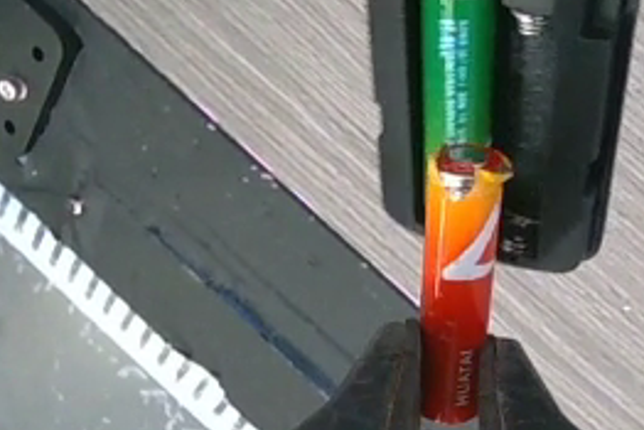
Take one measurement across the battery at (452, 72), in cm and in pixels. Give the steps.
Actual size ≈ 1.0 cm
Opposite edges: (421, 72), (492, 72)
Size in the image = 492 − 421 = 71 px
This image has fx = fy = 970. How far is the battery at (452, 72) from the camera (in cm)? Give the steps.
Depth = focal length × actual size / size in the image = 970 × 1.0 / 71 = 13.7 cm
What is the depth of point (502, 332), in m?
0.340
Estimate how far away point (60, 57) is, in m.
0.366
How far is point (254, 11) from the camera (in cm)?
33.2
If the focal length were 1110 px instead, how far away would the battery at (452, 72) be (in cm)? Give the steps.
Depth = focal length × actual size / size in the image = 1110 × 1.0 / 71 = 15.6 cm
